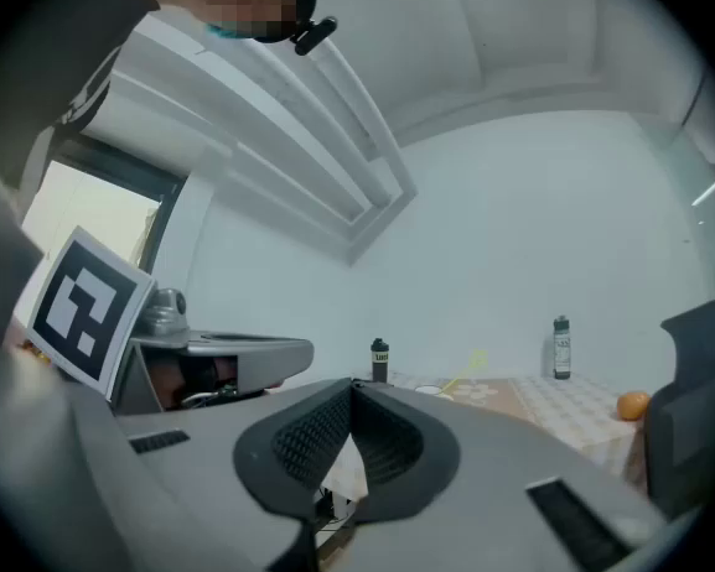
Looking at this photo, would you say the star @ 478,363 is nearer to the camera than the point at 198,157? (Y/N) N.
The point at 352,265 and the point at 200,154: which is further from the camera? The point at 352,265.
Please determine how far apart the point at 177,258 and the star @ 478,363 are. Roughly 128.0 centimeters.
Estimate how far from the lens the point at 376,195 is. Roughly 115.9 centimeters.
